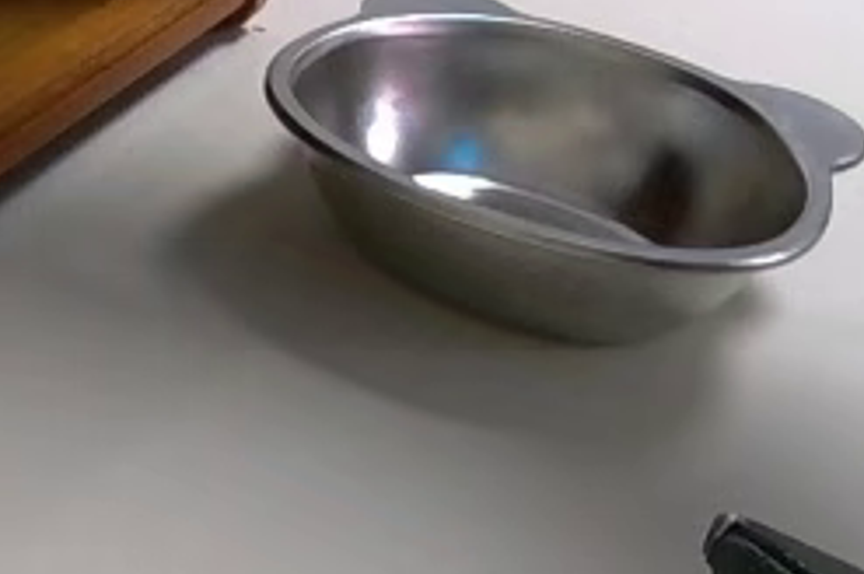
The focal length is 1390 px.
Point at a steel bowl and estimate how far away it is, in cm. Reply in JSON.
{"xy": [550, 176], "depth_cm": 41.1}
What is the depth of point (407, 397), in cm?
32.7
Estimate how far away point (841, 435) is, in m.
0.33
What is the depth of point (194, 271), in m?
0.36
